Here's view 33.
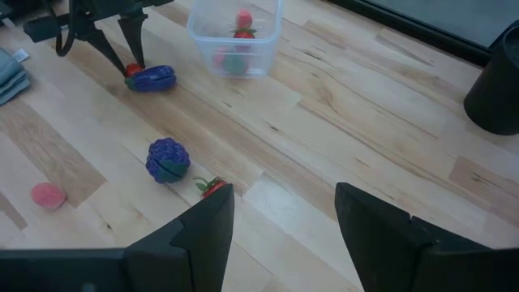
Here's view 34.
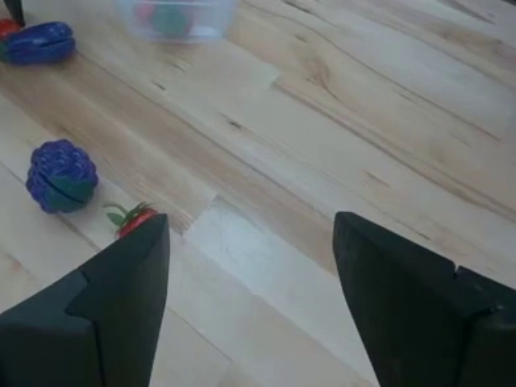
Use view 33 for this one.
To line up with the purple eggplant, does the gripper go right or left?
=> Left
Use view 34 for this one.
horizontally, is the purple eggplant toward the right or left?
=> Left
